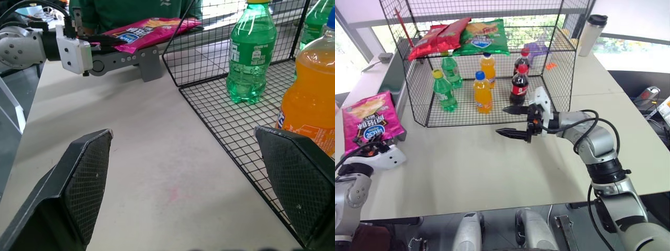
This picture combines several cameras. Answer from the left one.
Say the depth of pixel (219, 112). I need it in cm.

Depth: 33.3 centimeters.

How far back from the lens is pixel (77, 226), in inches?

2.5 inches.

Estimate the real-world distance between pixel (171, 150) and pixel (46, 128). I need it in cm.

Roughly 23.1 centimeters.

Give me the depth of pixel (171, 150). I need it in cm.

Estimated at 28.1 centimeters.

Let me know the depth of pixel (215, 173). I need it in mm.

Around 245 millimeters.

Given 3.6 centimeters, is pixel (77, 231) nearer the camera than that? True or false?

false

